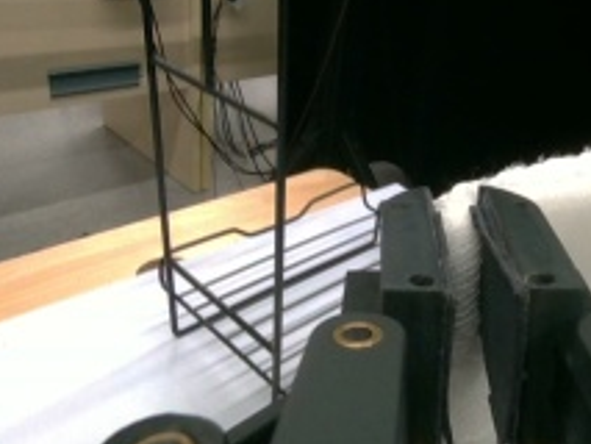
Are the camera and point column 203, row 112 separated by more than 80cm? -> Yes
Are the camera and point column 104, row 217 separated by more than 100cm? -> Yes
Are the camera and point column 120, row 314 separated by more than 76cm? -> No
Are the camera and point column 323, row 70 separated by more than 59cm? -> Yes
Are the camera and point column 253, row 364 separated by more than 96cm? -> No
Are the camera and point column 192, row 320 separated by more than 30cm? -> Yes
